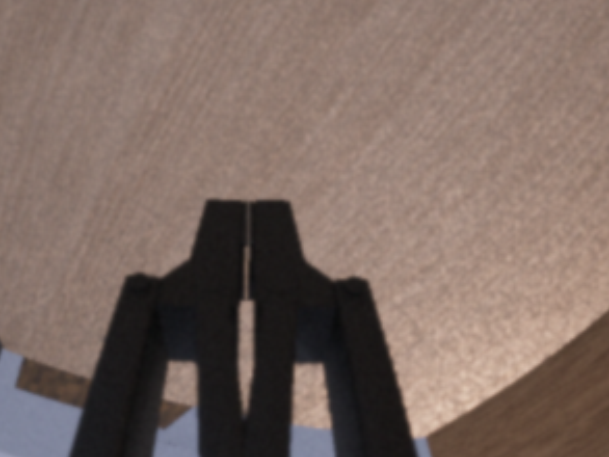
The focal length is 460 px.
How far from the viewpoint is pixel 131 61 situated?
0.856ft

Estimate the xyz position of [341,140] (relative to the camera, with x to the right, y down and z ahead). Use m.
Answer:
(0.027, -0.063, 0.327)

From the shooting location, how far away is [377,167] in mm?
349

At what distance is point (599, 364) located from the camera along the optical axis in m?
0.61

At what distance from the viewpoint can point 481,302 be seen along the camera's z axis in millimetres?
506

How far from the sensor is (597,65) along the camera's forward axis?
0.31m

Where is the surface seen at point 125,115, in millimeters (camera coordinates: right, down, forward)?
(-120, -75, 286)

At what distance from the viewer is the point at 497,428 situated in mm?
718

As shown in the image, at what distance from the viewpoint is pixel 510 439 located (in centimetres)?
68.9

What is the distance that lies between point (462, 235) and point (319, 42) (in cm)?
23.7

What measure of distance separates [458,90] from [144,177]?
23.9 centimetres

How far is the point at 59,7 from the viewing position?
0.744 ft

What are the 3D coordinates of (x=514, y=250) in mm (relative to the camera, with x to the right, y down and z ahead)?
(219, 27, 451)

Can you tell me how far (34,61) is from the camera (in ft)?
0.81
